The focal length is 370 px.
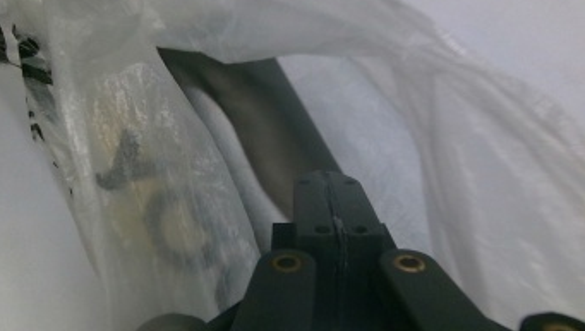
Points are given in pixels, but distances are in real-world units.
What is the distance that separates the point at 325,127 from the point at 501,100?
4.67 inches

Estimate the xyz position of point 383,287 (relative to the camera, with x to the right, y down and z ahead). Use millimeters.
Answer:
(17, 22, 68)

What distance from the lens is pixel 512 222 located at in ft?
0.65

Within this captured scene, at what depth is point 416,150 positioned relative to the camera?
21.8 centimetres

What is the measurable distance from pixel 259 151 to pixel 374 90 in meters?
0.09

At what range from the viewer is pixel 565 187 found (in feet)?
0.69

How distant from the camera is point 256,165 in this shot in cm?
19.6

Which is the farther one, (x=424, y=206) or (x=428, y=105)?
(x=428, y=105)

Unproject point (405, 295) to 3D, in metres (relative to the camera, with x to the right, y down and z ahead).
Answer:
(0.019, 0.022, 0.061)

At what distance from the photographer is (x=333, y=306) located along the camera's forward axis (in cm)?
8.0

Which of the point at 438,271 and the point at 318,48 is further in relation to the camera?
the point at 318,48

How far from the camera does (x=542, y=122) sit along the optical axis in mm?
233

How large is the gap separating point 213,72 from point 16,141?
11.8 centimetres

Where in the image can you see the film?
(510, 180)

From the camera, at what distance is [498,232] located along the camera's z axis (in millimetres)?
193

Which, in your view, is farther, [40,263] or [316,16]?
[316,16]

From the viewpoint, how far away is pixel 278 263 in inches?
2.85

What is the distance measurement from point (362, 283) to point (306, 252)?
0.60 inches
